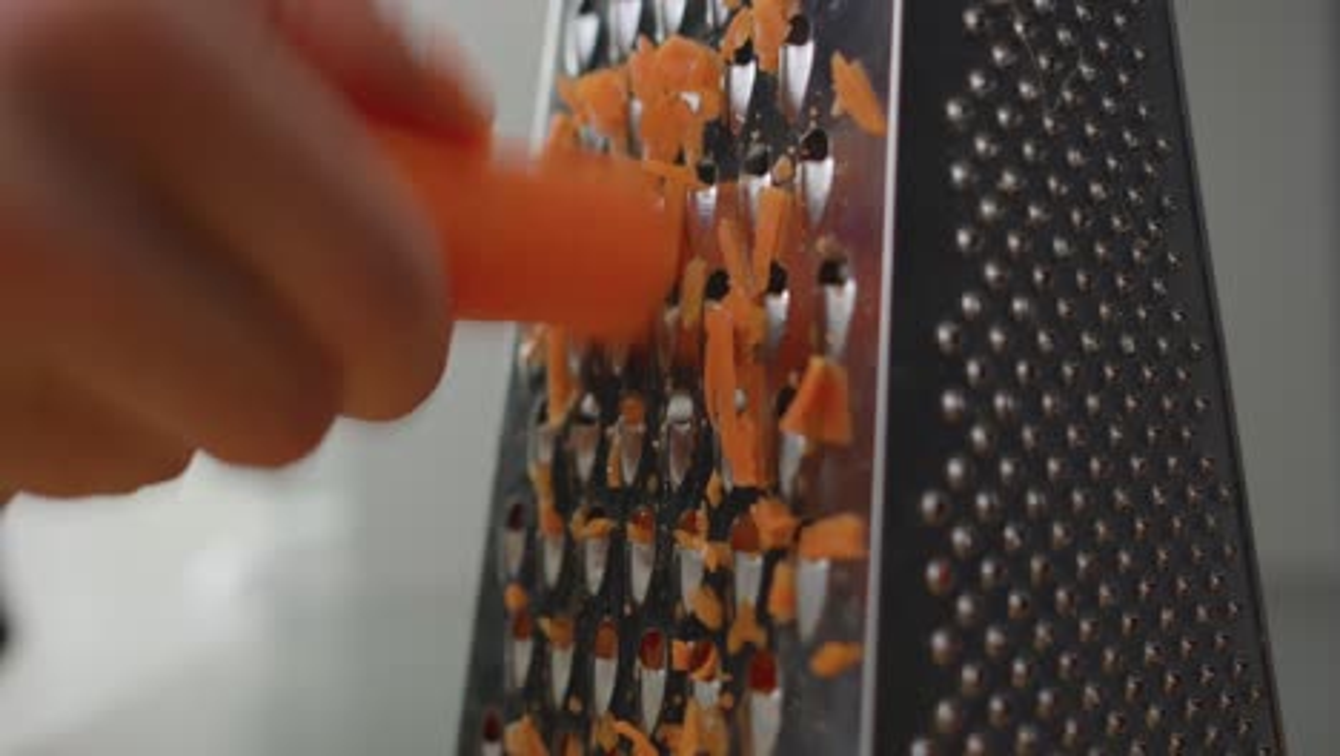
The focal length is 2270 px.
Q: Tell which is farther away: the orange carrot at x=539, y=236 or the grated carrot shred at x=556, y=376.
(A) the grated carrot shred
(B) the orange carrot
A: (A)
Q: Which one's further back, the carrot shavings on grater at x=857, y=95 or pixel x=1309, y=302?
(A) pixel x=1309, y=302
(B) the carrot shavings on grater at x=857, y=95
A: (A)
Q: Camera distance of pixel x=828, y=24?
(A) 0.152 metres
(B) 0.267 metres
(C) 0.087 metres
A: (B)
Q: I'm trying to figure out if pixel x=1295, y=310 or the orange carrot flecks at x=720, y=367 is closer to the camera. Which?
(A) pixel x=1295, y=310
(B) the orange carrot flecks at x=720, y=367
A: (B)
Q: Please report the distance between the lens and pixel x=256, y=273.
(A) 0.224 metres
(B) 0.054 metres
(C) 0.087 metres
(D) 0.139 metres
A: (A)
